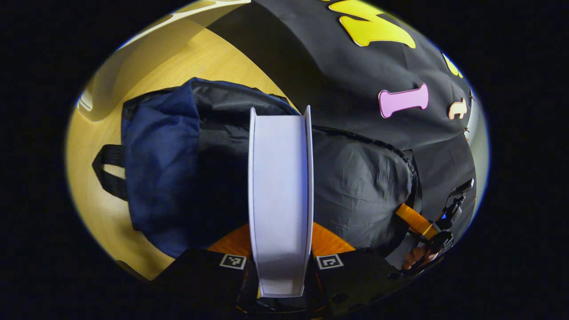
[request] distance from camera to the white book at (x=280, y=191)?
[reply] 8.9 cm.
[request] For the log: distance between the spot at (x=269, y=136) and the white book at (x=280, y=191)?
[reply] 4.3 cm.
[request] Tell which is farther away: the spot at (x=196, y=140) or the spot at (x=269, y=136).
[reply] The spot at (x=196, y=140).
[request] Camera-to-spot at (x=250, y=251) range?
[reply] 7.8 cm.
